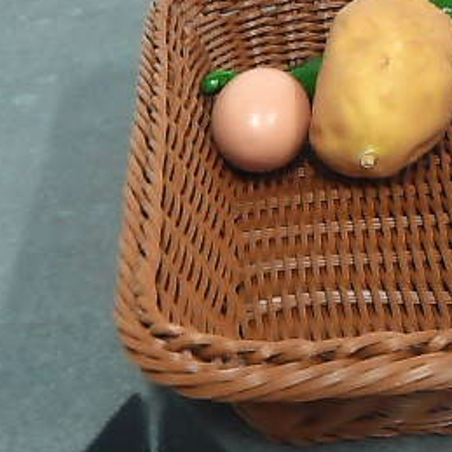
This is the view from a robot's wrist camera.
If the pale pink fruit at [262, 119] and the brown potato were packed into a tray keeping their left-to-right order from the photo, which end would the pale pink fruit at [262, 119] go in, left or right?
left
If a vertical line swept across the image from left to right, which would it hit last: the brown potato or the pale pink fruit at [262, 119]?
the brown potato
